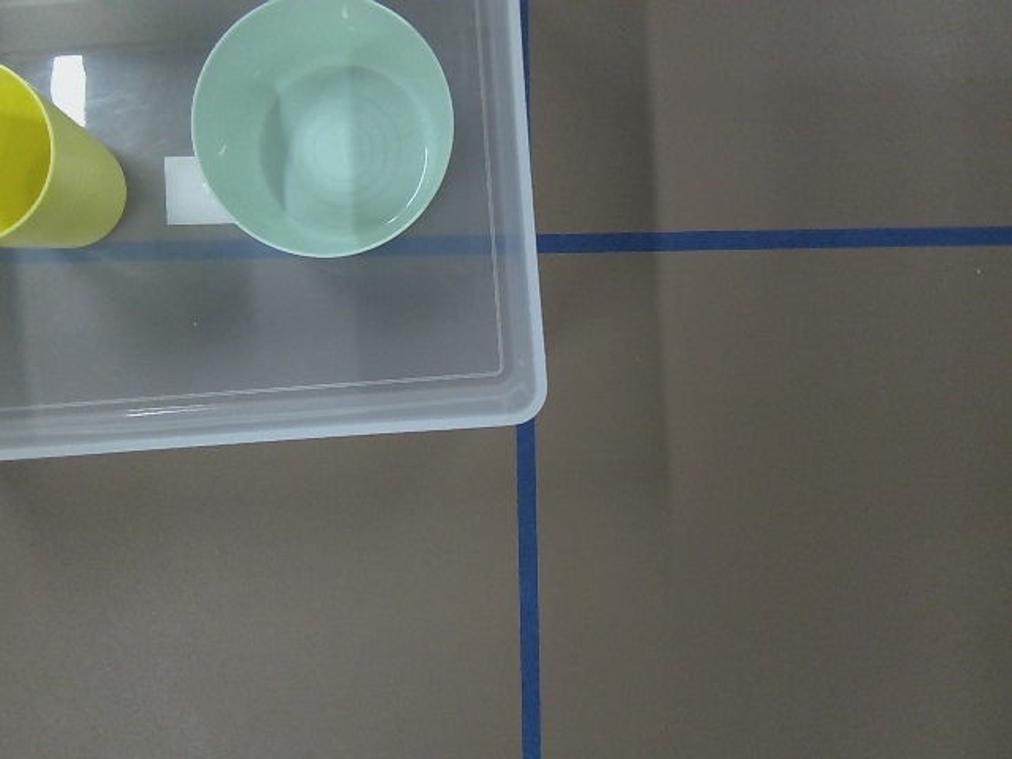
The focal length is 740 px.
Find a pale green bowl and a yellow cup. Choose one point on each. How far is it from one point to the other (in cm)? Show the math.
Pale green bowl: at (324, 106), depth ≈ 37.9 cm
Yellow cup: at (60, 181), depth ≈ 31.2 cm
Gap across the image ≈ 11.2 cm
Depth gap = 37.9 - 31.2 = 6.7 cm
Straight-line distance = √(gap across the image² + depth gap²) = √(11.2² + 6.7²) = 13.1 cm
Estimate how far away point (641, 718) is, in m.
0.395
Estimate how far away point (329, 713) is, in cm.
39.2
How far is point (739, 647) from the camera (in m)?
0.394
